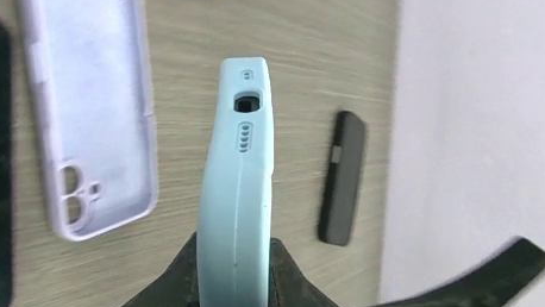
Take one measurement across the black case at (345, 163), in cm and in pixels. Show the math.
Physical size ≈ 15.0 cm
Edge pixels: (333, 243), (353, 113)
Size in pixels = √((353 - 333)² + (243 - 113)²) = 132 px
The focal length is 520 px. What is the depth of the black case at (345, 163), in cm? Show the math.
Depth = focal length × physical size / size in pixels = 520 × 15.0 / 132 = 59.1 cm
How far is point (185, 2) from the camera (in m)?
0.36
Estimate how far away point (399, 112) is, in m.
0.77
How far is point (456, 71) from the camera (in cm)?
71.9
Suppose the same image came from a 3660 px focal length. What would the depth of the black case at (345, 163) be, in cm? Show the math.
Depth = focal length × physical size / size in pixels = 3660 × 15.0 / 132 = 415.9 cm
